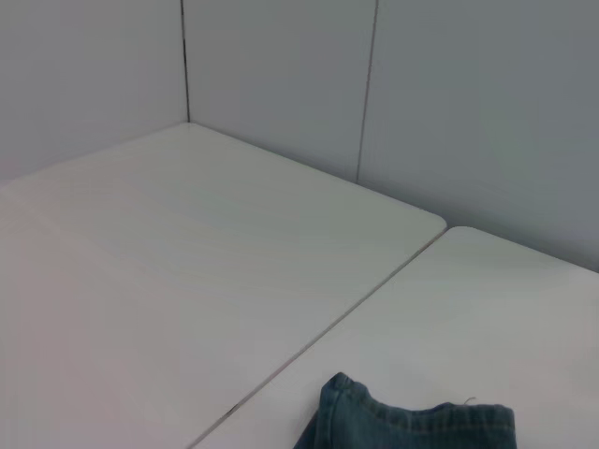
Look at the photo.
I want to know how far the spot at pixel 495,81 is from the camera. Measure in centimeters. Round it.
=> 78 centimeters
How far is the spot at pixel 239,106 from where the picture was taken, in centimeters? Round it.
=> 108 centimeters
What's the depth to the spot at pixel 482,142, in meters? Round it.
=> 0.83 meters
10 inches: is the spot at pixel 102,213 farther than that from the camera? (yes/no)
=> yes
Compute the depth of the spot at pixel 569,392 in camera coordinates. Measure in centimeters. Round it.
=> 57 centimeters
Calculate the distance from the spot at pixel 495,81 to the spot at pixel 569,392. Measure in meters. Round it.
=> 0.42 meters
